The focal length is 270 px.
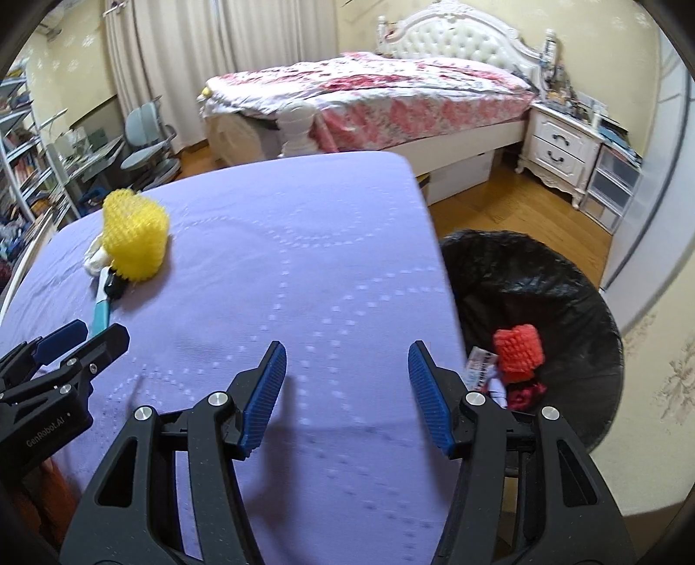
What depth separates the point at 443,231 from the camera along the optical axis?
1154 mm

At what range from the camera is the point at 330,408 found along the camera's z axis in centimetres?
11.1

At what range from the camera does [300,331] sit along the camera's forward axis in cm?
14.0

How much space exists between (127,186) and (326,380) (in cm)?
297.4

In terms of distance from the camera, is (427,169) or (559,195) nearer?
(427,169)

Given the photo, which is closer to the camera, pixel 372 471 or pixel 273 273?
pixel 372 471

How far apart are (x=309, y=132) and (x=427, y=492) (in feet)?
2.34

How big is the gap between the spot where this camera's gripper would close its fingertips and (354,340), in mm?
8

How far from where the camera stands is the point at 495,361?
11.00 inches

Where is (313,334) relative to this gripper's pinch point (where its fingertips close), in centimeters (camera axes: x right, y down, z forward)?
(-1.9, -0.8, 0.9)

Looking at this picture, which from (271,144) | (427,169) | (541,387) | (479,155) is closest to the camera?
(541,387)

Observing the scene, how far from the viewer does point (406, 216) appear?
19.6cm

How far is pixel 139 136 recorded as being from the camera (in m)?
1.59

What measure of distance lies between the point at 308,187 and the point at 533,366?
312 millimetres

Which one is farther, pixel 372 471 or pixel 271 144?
pixel 271 144

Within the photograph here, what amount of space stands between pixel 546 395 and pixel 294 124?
28.01 inches

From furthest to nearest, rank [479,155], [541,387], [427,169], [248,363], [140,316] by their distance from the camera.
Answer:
[479,155] > [427,169] > [541,387] > [140,316] > [248,363]

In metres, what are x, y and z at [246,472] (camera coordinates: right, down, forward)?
(-0.046, 0.087, 0.092)

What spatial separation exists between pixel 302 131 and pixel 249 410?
666mm

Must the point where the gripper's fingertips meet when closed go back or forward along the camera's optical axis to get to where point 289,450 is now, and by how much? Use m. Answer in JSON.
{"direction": "back", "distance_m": 0.030}

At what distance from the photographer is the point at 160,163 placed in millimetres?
1899

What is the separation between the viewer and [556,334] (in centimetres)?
25.5

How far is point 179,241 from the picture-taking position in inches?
8.26

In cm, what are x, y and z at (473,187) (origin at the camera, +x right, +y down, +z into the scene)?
(73.7, -55.3, 139.5)

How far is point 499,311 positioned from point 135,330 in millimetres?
384

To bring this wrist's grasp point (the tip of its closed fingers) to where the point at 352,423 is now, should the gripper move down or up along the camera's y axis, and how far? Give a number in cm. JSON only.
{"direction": "down", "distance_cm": 2.6}

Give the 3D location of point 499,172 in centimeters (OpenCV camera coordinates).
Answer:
(104.0, -74.5, 152.4)
